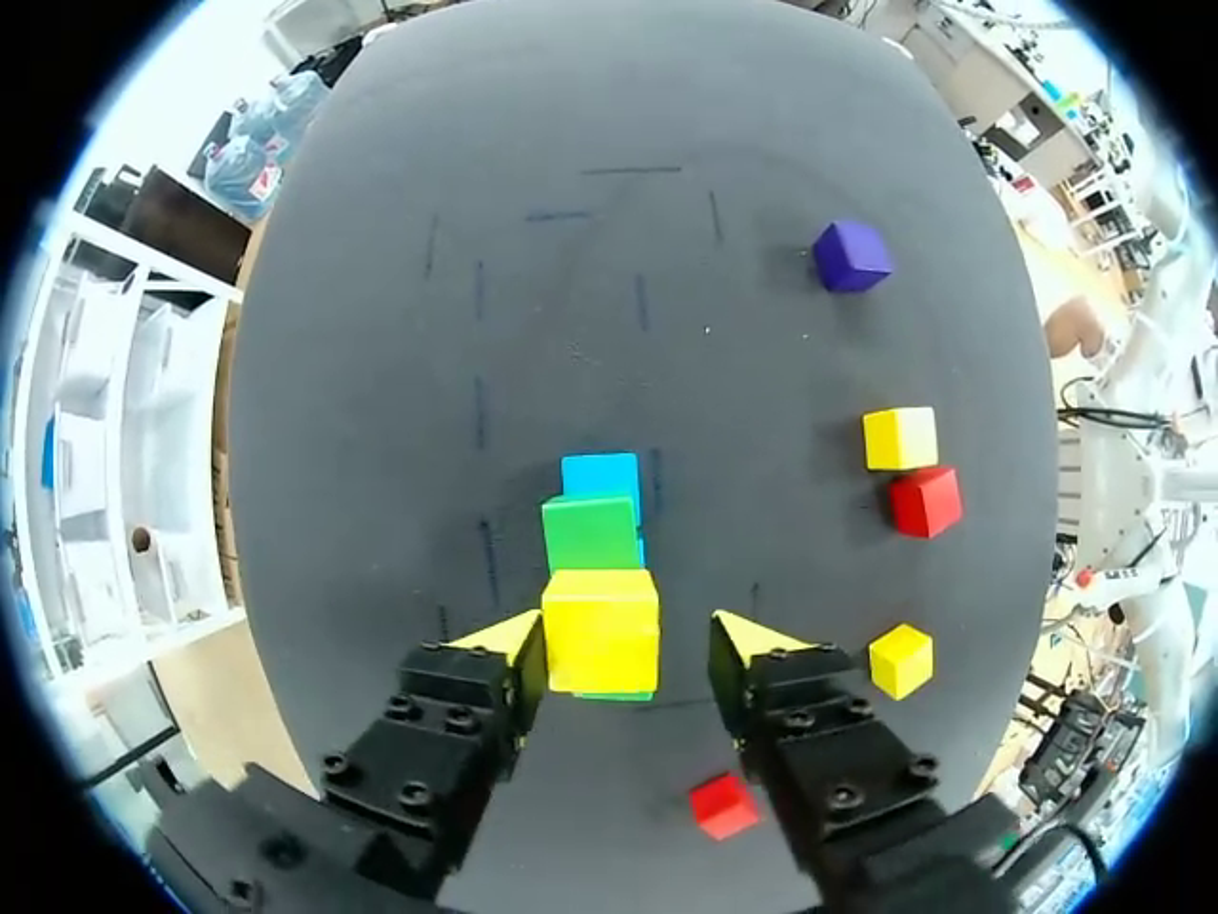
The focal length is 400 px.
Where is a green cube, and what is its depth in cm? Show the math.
Location: (590, 532)
Endpoints: (545, 533), (637, 531)
Size in the image = sqrt((637 - 545)^2 + (533 - 531)^2) = 92 px
Real size: about 3.0 cm
Depth = focal length * real size / size in the image = 400 * 3.0 / 92 = 13.0 cm
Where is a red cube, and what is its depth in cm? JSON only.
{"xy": [927, 505], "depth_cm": 16.3}
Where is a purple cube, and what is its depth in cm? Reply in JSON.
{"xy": [851, 258], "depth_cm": 16.2}
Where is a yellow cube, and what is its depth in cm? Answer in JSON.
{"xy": [903, 655], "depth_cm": 16.7}
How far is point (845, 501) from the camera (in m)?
0.193
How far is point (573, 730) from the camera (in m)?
0.188
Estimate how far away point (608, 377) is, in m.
0.189
